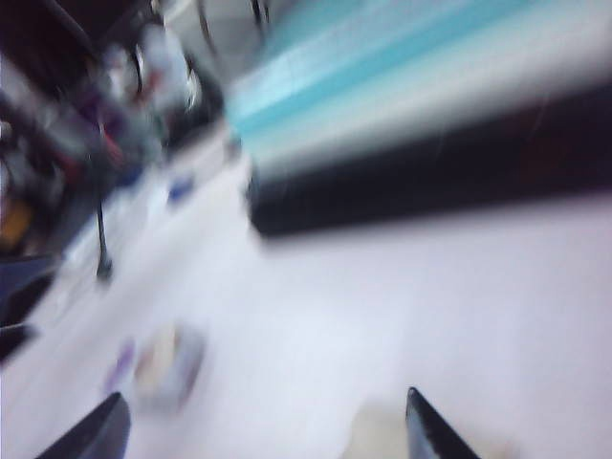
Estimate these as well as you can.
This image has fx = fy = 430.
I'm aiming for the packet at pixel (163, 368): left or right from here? Left.
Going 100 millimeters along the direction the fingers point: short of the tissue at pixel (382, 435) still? No.
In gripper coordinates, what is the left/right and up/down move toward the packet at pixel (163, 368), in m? 0.10 meters left and 0.17 meters down.
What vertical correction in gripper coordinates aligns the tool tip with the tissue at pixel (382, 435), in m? 0.11 meters down.
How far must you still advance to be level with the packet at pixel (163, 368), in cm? 15 centimeters.
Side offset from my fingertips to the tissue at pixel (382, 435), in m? 0.04 meters right.
